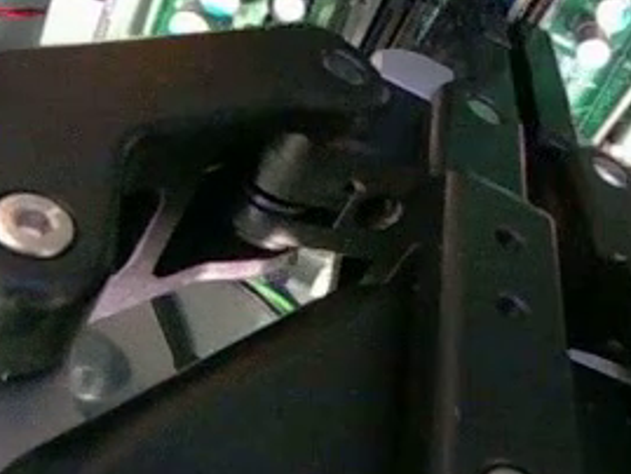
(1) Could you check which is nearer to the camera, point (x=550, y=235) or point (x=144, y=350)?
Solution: point (x=550, y=235)
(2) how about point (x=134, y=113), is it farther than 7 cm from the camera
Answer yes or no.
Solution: yes
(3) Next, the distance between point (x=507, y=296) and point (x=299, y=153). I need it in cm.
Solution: 3.5
